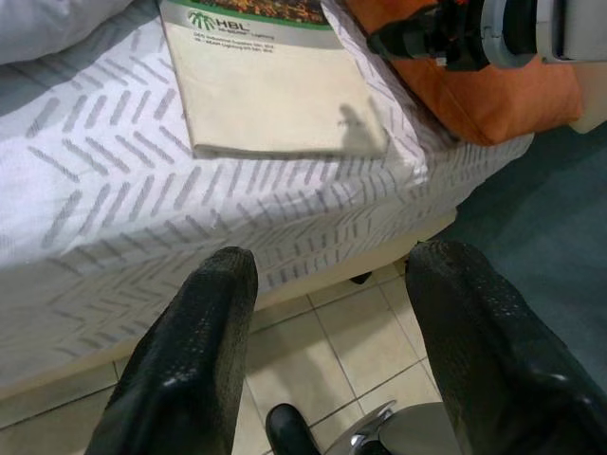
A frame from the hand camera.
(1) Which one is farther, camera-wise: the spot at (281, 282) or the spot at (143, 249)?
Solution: spot at (281, 282)
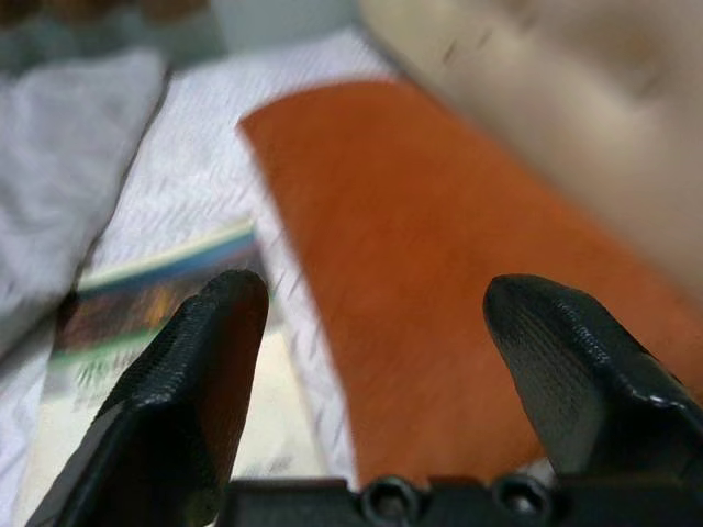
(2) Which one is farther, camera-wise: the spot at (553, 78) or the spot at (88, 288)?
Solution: spot at (88, 288)
